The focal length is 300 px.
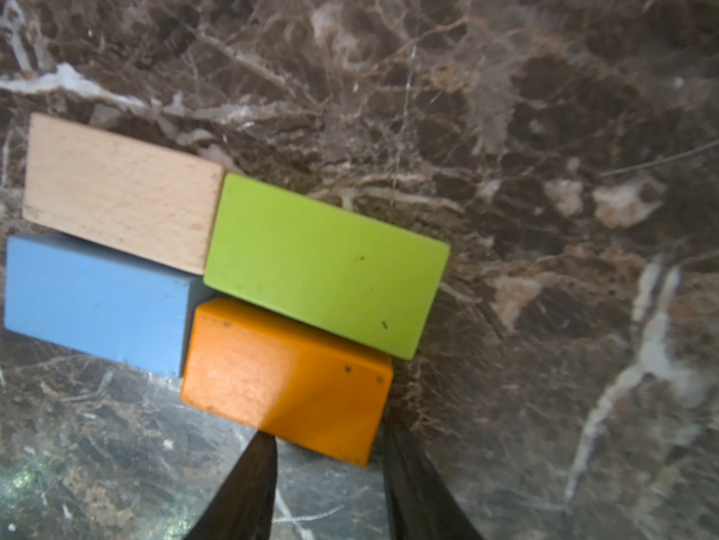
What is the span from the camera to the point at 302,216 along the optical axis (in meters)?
0.076

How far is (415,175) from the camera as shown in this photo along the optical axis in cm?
8.9

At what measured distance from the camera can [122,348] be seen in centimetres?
8.4

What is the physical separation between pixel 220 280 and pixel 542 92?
0.322 ft

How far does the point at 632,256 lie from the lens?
9.0cm

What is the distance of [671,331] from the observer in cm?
9.2

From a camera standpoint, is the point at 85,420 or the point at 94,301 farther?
the point at 85,420

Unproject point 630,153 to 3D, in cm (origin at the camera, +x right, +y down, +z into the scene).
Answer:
(7.0, -2.9, 8.6)

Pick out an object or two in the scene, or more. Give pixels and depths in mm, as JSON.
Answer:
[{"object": "bare wood block", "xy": [120, 191], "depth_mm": 78}, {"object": "blue block", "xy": [96, 299], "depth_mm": 82}]

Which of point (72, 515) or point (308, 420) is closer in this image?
point (308, 420)

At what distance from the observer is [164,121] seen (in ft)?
0.291

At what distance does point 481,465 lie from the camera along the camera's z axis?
0.100 m

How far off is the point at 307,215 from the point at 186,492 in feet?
0.351

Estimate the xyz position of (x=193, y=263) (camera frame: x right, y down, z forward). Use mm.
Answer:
(-46, -2, 80)

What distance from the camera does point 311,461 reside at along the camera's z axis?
0.102m

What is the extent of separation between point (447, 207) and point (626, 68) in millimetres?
53
